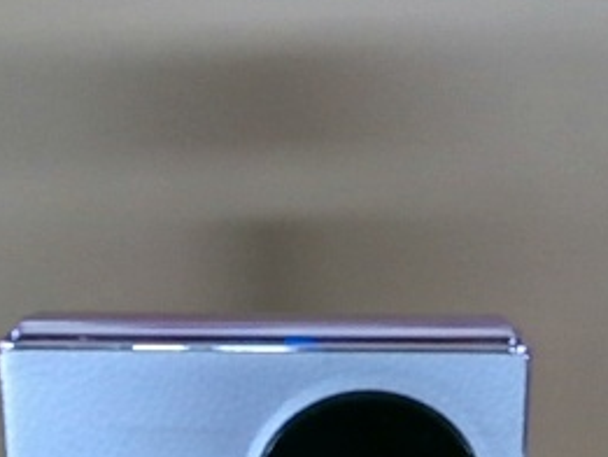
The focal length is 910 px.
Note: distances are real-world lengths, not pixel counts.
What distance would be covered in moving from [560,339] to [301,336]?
164 millimetres

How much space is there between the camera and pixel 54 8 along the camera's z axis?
0.810ft

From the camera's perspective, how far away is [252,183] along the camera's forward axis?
260 mm

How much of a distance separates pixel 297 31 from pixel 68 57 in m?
0.063

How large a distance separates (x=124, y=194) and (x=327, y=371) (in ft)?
0.486

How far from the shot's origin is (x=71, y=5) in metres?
0.247

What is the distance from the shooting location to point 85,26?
0.248m

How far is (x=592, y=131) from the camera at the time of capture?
0.253 meters

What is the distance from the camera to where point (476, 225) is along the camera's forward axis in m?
0.262

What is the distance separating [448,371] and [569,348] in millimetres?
159

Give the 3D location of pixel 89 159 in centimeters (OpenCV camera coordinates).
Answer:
(-6.1, -1.9, 25.9)

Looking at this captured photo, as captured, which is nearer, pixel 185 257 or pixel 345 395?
pixel 345 395

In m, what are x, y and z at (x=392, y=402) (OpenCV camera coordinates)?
(0.012, 0.024, 0.126)

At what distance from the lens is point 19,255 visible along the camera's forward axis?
0.267 metres

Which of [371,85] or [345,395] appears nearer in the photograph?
[345,395]

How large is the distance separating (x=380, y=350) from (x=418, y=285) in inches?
5.63

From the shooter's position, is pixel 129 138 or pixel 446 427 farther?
pixel 129 138

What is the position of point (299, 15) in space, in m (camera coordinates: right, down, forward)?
(-0.001, -0.057, 0.246)

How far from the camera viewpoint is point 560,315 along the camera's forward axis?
269 mm

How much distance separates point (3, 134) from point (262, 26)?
7.9 cm

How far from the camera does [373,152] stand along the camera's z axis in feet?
0.841
